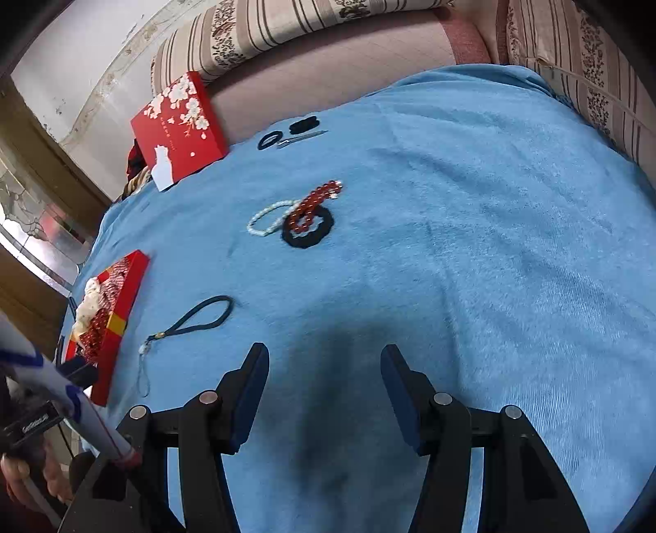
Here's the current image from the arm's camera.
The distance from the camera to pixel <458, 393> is 4.4 in.
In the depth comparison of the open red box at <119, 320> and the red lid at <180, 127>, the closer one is the open red box.
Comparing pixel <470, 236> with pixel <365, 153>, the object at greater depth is pixel <365, 153>.
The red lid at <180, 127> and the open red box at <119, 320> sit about 16.6 in from each other.
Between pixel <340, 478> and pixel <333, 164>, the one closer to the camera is pixel <340, 478>.
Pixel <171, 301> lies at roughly 10.3 in from the camera.
